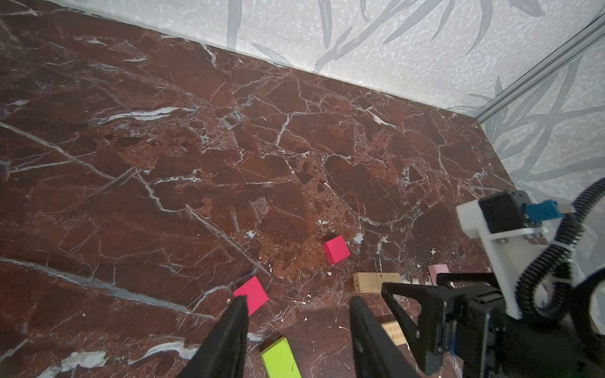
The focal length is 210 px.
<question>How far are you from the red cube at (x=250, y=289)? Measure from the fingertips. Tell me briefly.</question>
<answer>That's about 0.176 meters.</answer>
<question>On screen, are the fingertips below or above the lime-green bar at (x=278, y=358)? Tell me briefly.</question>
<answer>The fingertips appear above the lime-green bar at (x=278, y=358) in the photo.</answer>
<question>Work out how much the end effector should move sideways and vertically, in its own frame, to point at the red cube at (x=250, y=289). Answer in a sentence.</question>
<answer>The gripper should go 0.057 meters to the left and 0.123 meters down.</answer>
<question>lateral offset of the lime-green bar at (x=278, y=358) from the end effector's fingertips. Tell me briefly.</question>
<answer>That's 0.023 meters to the left.</answer>
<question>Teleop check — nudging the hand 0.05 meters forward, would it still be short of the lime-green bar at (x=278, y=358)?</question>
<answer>Yes.</answer>
